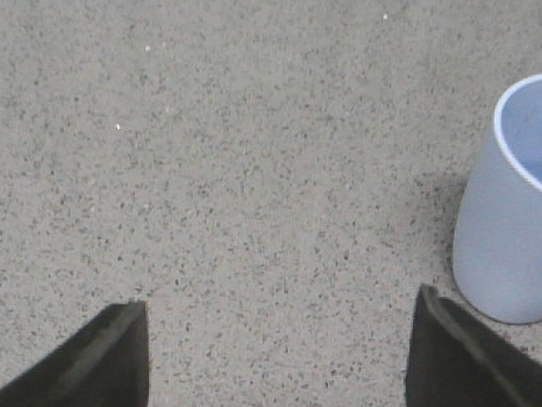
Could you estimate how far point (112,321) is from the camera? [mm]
106mm.
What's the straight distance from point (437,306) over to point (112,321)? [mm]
57mm.
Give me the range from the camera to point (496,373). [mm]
86mm.
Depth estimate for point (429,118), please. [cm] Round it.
39cm.
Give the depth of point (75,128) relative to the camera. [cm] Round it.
37cm.
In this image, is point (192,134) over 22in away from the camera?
No.
